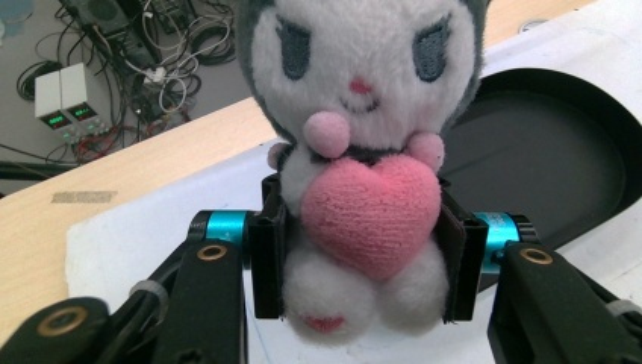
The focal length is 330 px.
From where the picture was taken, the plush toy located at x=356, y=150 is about 2.4 inches away.
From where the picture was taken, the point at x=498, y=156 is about 11.7 inches away.
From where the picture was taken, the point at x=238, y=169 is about 12.3 inches away.
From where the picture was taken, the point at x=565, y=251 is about 10.1 inches away.
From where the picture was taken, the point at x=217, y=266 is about 2.7 inches away.
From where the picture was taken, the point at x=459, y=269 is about 2.8 inches away.
